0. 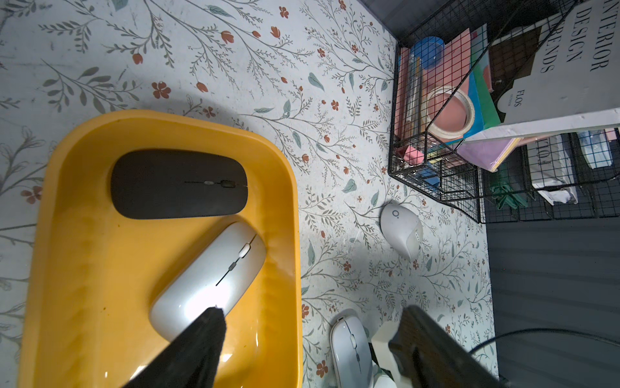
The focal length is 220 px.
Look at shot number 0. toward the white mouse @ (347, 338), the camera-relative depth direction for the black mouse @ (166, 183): farther
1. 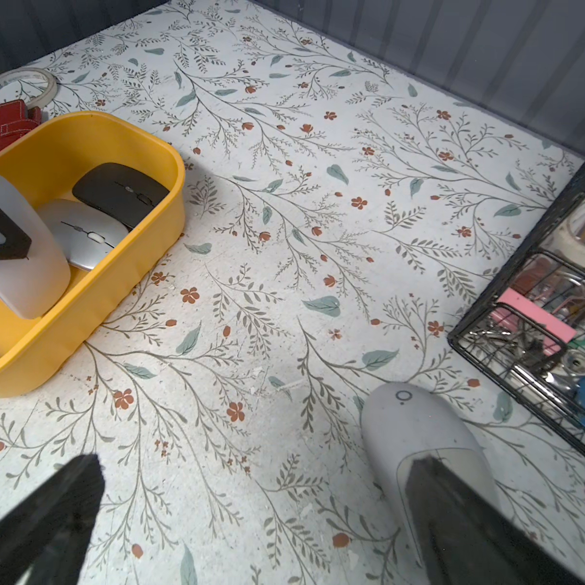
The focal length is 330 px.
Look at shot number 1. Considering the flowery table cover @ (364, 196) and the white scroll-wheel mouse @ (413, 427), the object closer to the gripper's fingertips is the white scroll-wheel mouse.
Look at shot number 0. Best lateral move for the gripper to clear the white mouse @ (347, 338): left.
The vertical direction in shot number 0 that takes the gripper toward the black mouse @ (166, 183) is up.
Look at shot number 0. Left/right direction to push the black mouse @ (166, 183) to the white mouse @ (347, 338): right.
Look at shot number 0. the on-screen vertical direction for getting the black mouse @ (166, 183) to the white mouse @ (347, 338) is down
